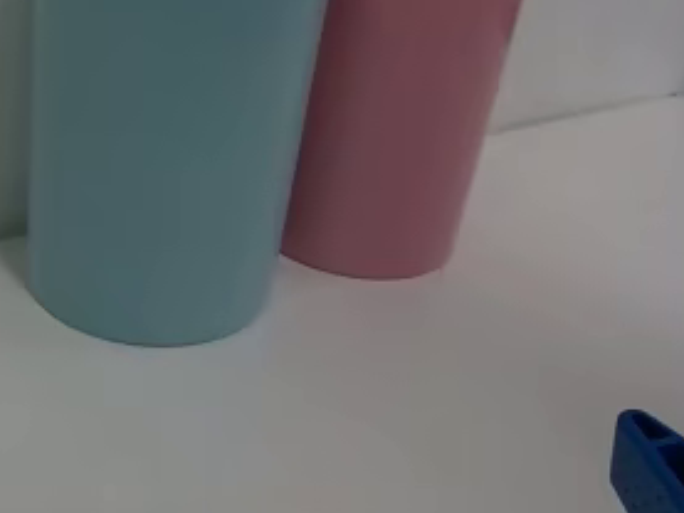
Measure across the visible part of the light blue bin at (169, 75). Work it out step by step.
Actual size ≈ 14.5 cm
Edges: (32, 96), (297, 140)
Size in pixels = √((297 - 32)² + (140 - 96)²) = 269 px
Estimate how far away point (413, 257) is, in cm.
64.1
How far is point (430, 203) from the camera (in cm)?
62.6
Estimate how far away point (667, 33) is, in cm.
100.3
